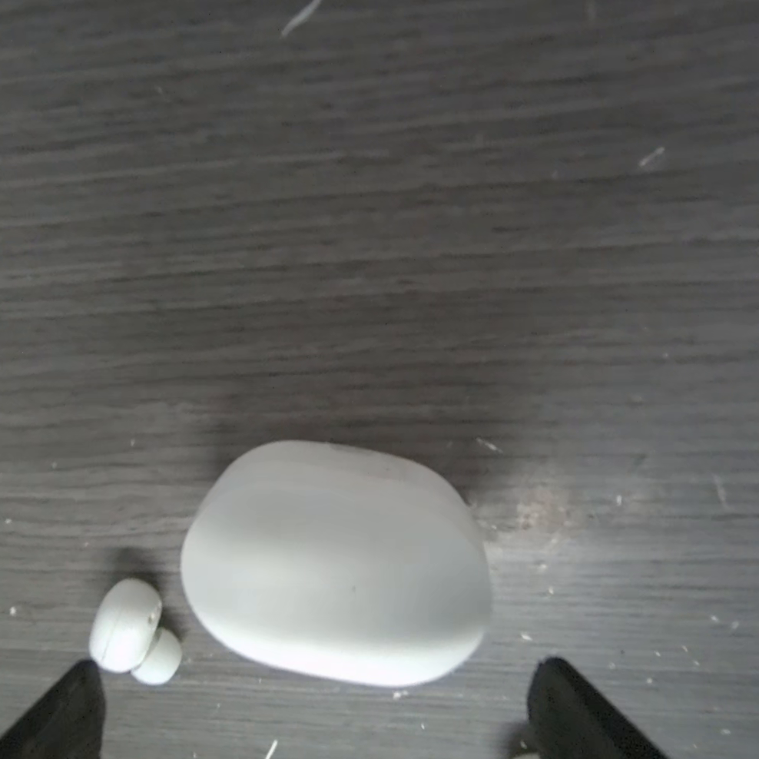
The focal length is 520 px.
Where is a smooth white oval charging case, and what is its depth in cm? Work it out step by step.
Location: (332, 553)
Edges: (187, 534), (490, 590)
Span in the image = sqrt((490 - 187)**2 + (590 - 534)**2) = 308 px
Actual span ~ 5.9 cm
Depth = focal length * actual span / span in the image = 520 * 5.9 / 308 = 10.0 cm
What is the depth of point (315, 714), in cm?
14.2
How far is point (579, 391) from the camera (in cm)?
10.5
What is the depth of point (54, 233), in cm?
10.6
